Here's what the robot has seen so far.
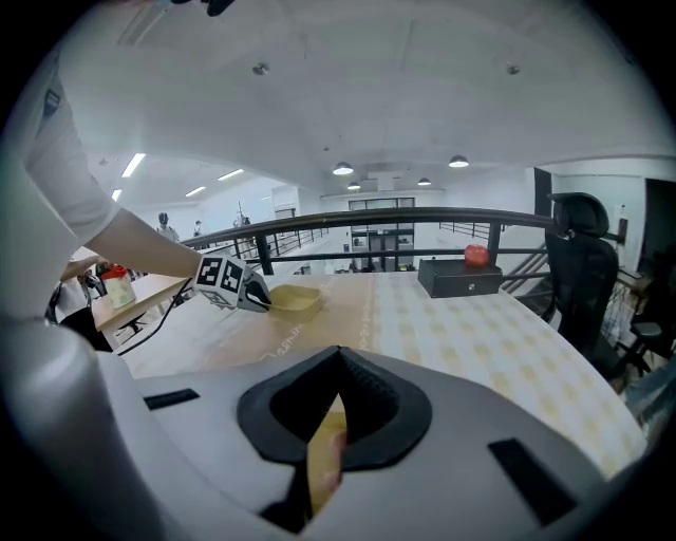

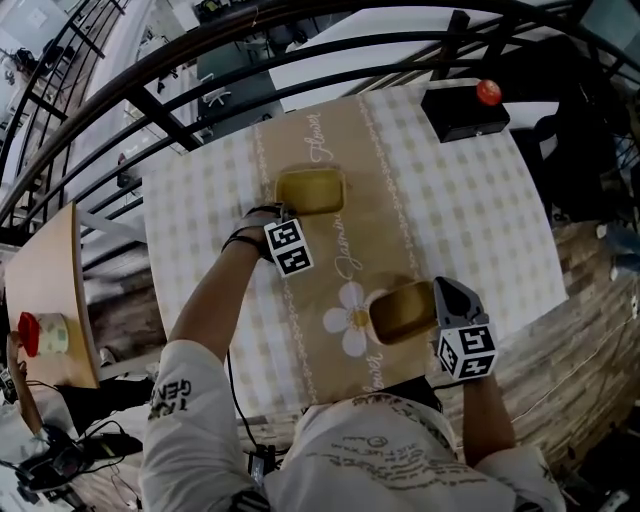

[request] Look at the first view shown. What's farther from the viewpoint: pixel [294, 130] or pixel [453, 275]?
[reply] The more distant is pixel [294, 130].
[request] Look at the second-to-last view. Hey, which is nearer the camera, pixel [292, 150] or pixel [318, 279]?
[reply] That would be pixel [318, 279].
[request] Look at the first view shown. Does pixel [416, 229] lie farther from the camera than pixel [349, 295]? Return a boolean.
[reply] true
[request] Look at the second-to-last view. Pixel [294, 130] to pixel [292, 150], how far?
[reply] approx 0.52 m
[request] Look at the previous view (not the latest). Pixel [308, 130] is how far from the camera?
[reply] It's 3.11 m away.
